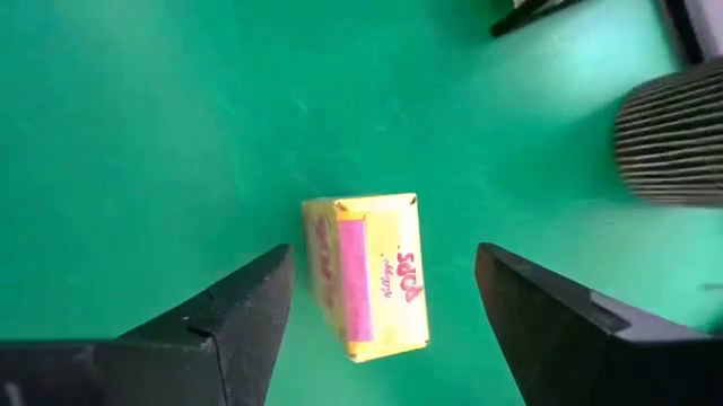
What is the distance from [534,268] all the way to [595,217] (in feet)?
1.020

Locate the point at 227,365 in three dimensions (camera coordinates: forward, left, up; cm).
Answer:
(6.4, 2.3, -2.9)

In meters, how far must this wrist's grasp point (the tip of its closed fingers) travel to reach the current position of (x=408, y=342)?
0.075

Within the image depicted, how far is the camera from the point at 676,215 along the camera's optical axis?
1.188 ft

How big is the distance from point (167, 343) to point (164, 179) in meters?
0.234

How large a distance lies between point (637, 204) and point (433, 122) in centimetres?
22.5

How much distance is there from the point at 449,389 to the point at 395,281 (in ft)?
0.640

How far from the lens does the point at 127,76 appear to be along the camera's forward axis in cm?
25.2

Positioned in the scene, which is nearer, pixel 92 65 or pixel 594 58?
pixel 92 65

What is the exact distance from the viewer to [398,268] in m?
0.166

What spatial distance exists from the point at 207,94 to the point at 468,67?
211 millimetres

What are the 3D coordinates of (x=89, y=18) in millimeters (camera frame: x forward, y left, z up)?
(246, 183, 125)

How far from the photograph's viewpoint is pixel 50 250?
24.1 cm

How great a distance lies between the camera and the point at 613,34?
1.135 ft

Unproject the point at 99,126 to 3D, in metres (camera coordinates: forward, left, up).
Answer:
(0.248, 0.177, 0.051)

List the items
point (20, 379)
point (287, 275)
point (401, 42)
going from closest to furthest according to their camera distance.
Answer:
point (20, 379) < point (287, 275) < point (401, 42)

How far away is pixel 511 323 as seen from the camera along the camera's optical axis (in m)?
0.088

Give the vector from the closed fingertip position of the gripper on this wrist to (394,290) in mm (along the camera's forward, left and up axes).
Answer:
(56, -5, -21)

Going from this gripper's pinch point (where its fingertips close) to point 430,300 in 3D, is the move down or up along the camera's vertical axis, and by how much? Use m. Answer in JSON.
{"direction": "down", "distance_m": 0.063}

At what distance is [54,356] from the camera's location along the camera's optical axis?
34mm

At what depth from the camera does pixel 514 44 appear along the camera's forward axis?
0.322m

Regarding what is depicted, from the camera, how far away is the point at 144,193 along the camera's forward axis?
254 mm

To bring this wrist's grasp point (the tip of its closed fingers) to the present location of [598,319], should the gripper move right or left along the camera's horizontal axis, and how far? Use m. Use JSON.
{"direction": "right", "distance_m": 0.031}

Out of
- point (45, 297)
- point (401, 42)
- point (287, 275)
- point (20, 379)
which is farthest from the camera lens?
point (401, 42)

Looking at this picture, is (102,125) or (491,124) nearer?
(102,125)

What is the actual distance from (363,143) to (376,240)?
0.463ft
